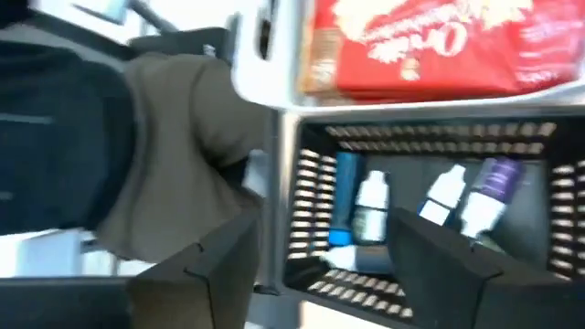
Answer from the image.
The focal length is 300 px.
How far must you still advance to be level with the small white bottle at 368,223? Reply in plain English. Along where the gripper points, the separation between its tips and the small white bottle at 368,223 is 7.8 centimeters.
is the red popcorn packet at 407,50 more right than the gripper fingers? Yes
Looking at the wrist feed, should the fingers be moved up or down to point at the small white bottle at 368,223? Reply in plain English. To aim directly at the small white bottle at 368,223, the end effector must shift, in its own camera frame, down.
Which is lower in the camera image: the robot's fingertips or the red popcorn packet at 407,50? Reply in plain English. In the camera image, the robot's fingertips appear lower than the red popcorn packet at 407,50.
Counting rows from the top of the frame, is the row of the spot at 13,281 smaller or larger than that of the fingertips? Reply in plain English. The row number is larger for the spot at 13,281.
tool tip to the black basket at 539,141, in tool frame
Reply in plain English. The displacement from the fingertips to the black basket at 539,141 in the end-effector frame is 11.6 centimeters right, 1.5 centimeters up and 4.9 centimeters forward.
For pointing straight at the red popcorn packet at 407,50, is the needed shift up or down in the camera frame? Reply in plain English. Per the wrist feed, pointing the jaws at the red popcorn packet at 407,50 needs a move up.
